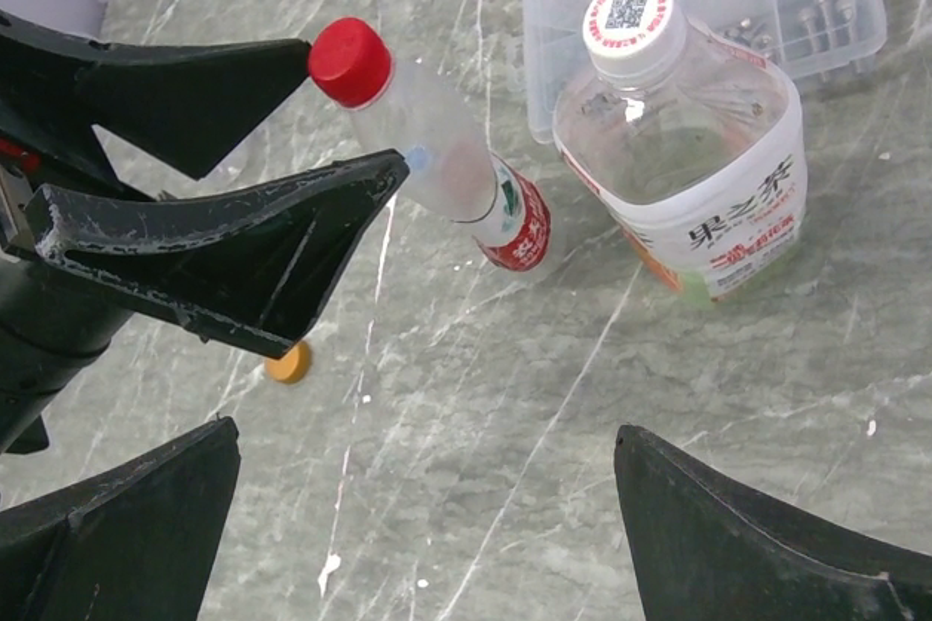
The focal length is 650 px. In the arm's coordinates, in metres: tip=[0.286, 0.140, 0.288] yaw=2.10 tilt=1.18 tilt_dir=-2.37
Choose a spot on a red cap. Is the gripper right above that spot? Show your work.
Red cap: at (350, 58)
Spot straight below the gripper: (674, 482)
Gap right in the image ~ -0.064 m
Gap up in the image ~ 0.157 m
Image right, in the arm's axes = (cos(yaw), sin(yaw)) = (cos(2.10), sin(2.10)) = (-0.505, 0.863)
Image up, in the arm's axes = (-sin(yaw), cos(yaw)) = (-0.863, -0.505)
Move = gap right * image right + gap up * image up = -0.064 * (-0.505, 0.863) + 0.157 * (-0.863, -0.505) = (-0.103, -0.135) m
New position = tip + move = (0.286, 0.140) + (-0.103, -0.135) = (0.183, 0.005) m
Distance to move = sqrt((-0.103)**2 + (-0.135)**2) = 0.170 m
Lined up (within 0.02 m)? 0.170 >= 0.02, so no
